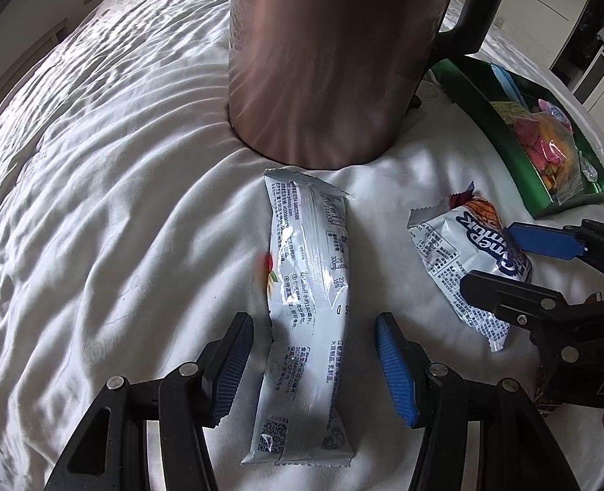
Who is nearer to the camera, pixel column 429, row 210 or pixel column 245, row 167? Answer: pixel column 429, row 210
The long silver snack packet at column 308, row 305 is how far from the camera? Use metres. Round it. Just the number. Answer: 0.11
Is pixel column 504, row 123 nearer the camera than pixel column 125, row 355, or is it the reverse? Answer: pixel column 125, row 355
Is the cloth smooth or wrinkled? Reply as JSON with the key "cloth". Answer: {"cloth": "wrinkled"}
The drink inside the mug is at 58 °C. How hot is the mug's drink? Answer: 58 °C
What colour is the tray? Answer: The tray is green.
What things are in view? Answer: A long packet, a smaller snack wrapper, a brownish metallic mug, a green tray with a clear plastic bag in it, a white sheet and black gripper parts with blue pads.
